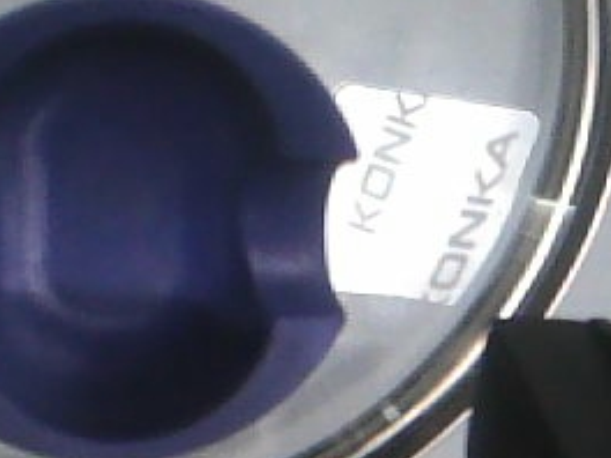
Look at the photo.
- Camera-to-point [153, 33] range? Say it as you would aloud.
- thirteen centimetres
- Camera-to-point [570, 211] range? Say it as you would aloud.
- twenty-one centimetres
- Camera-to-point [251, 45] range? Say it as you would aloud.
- thirteen centimetres
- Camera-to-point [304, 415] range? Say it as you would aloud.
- twenty-two centimetres
